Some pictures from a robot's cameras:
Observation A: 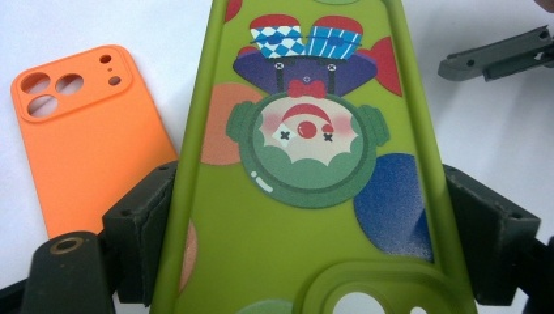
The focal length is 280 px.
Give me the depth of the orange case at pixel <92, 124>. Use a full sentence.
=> The photo places the orange case at pixel <92, 124> at a depth of 17.3 cm.
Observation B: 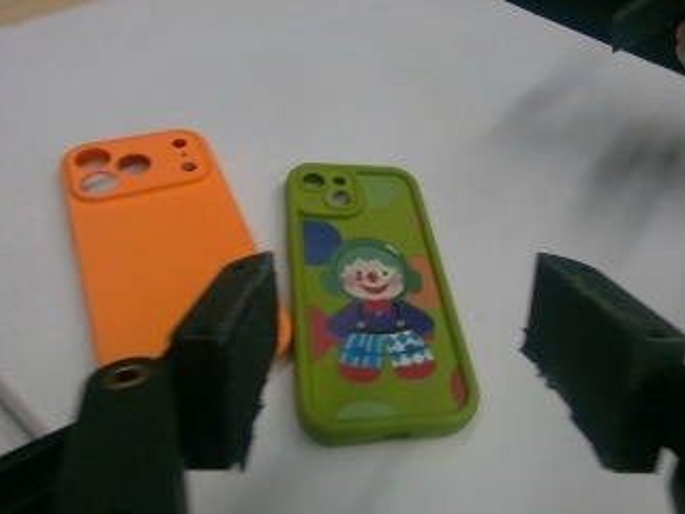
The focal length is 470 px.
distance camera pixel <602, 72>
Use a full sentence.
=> Pixel <602, 72> lies at roughly 42.2 cm from the camera.
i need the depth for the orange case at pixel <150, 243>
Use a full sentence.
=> Looking through the camera, the orange case at pixel <150, 243> is about 21.8 cm away.
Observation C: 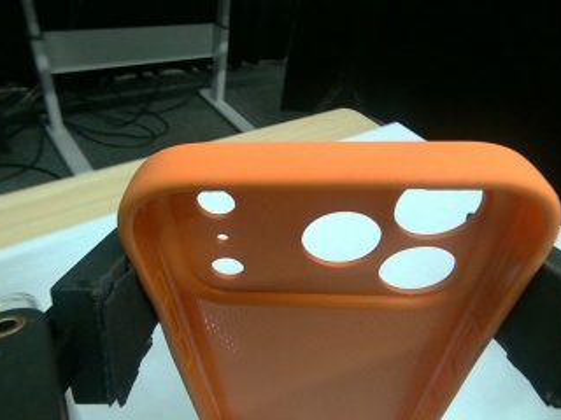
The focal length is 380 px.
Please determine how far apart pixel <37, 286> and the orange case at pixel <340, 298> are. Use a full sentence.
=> The distance separating pixel <37, 286> and the orange case at pixel <340, 298> is roughly 29.9 cm.
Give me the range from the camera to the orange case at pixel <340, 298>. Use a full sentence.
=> Looking through the camera, the orange case at pixel <340, 298> is about 8.8 cm away.
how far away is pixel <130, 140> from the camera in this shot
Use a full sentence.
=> Relative to the camera, pixel <130, 140> sits at a depth of 165.1 cm.
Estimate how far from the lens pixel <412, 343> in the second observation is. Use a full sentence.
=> Judging by eye, pixel <412, 343> in the second observation is 20.4 cm from the camera.
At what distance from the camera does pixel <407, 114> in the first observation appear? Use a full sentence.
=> Measured from the camera, pixel <407, 114> in the first observation is 8.2 cm away.
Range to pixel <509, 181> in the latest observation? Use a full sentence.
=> Along the camera's viewing axis, pixel <509, 181> in the latest observation is 6.1 cm out.
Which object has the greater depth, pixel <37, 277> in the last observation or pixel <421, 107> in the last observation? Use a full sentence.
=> Ranking pixel <37, 277> in the last observation and pixel <421, 107> in the last observation by depth, the farther comes out as pixel <421, 107> in the last observation.
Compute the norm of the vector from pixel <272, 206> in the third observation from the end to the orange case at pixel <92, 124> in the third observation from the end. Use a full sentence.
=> distance from pixel <272, 206> in the third observation from the end to the orange case at pixel <92, 124> in the third observation from the end is roughly 15.5 cm
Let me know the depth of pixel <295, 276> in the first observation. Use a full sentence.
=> The photo places pixel <295, 276> in the first observation at a depth of 6.4 cm.
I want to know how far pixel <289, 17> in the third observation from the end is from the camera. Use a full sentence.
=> The depth of pixel <289, 17> in the third observation from the end is 9.7 cm.
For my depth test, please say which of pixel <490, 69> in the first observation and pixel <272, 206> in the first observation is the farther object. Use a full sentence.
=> Between pixel <490, 69> in the first observation and pixel <272, 206> in the first observation, the object deeper in the scene is pixel <490, 69> in the first observation.
